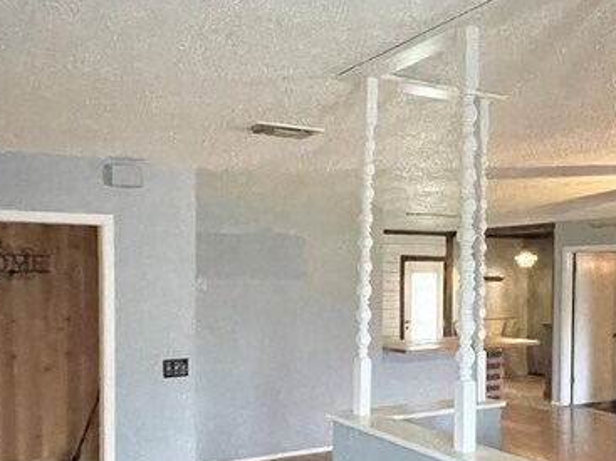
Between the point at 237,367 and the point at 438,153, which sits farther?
the point at 237,367

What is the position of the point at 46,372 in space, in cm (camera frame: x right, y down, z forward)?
(-179, 98, 474)

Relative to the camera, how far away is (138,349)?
4.00 m

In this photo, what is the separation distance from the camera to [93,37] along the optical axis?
2006 mm

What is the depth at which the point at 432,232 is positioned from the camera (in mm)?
8630

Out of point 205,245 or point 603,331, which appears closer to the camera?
point 205,245

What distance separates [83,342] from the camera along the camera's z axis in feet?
15.8

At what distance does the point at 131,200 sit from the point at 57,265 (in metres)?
1.08

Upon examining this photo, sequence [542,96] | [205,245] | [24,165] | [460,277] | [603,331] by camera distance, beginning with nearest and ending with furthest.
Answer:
[460,277] → [542,96] → [24,165] → [205,245] → [603,331]

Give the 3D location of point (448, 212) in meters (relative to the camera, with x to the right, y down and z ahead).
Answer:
(1.42, -0.18, 6.83)

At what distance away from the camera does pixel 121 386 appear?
3938 millimetres

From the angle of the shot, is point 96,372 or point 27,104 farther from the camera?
point 96,372

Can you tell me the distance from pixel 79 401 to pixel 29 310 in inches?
28.4

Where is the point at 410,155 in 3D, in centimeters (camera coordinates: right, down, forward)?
(58, -42, 391)

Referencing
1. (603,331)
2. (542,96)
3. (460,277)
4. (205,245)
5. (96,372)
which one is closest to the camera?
(460,277)

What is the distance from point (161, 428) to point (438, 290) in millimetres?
5337

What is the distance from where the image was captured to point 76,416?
481 cm

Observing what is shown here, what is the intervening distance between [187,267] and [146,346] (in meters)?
0.52

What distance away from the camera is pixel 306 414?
621 cm

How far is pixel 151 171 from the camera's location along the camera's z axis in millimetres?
4084

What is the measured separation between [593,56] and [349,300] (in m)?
4.49

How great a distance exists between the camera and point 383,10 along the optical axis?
180 centimetres

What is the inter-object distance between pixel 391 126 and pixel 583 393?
5991 mm
